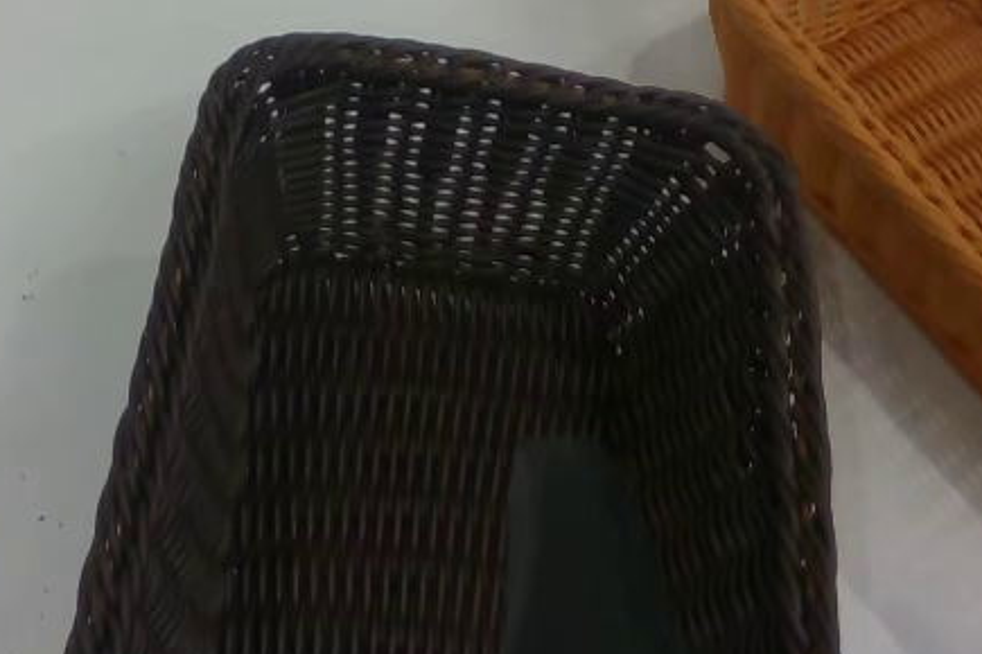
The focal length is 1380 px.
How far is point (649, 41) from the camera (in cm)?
64.7
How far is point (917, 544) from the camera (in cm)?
50.5
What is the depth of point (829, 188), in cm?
55.5
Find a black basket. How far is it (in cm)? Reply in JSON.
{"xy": [452, 350], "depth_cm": 52.0}
